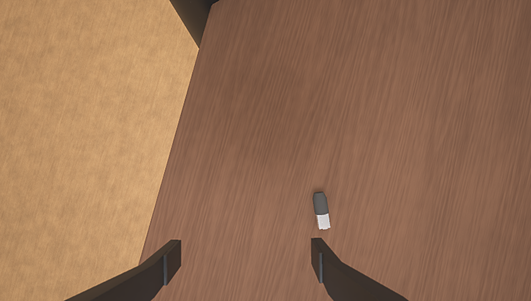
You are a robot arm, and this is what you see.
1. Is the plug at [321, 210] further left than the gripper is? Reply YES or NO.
NO
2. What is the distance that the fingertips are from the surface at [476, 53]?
31.7 cm
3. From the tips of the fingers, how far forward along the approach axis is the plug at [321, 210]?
9.9 cm
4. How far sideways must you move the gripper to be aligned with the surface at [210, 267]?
4.8 cm left
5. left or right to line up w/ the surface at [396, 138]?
right
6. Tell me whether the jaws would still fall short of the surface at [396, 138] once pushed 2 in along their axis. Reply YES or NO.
YES
